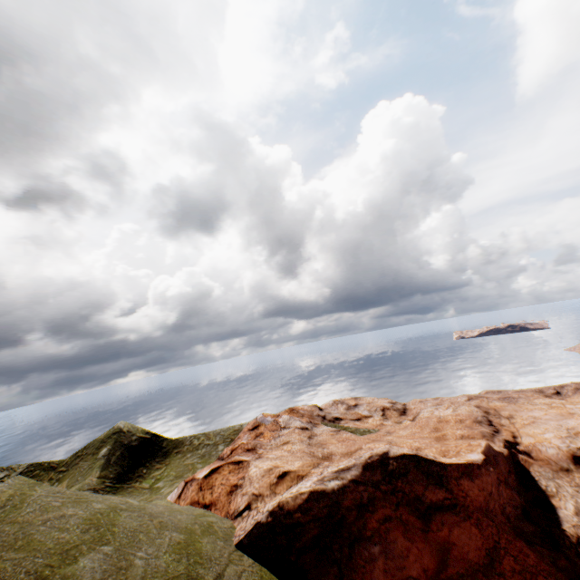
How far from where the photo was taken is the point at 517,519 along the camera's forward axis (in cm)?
1933

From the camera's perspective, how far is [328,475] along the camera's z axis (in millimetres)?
16438

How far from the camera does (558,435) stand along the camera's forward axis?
29516mm

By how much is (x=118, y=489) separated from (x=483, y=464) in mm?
27702

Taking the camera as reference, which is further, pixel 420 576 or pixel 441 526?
pixel 441 526

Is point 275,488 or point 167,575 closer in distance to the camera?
point 167,575

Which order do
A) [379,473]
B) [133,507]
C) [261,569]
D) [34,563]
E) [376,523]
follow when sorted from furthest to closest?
[379,473] > [376,523] > [133,507] > [261,569] > [34,563]

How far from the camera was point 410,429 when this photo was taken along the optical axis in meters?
32.7

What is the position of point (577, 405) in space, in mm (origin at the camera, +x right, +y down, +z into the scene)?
(36928, 14829, 37219)

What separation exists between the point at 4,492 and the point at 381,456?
57.5ft

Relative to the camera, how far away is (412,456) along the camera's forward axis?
1748 cm

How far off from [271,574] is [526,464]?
25.2 meters

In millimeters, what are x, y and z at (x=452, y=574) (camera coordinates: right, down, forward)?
(8401, 14672, 14977)

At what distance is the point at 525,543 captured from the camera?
16.2m

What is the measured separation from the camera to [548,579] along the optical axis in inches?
601

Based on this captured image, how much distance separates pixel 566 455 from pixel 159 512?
3471 centimetres

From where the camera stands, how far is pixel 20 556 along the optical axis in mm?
8867

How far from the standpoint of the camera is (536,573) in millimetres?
15312

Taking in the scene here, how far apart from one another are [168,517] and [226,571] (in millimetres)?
3829

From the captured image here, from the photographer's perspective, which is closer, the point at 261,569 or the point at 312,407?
the point at 261,569

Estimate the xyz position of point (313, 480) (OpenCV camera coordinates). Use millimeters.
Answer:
(1279, 10556, 16047)

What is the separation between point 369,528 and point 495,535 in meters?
7.56

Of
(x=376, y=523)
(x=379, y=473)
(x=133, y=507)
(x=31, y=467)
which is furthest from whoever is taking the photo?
(x=31, y=467)
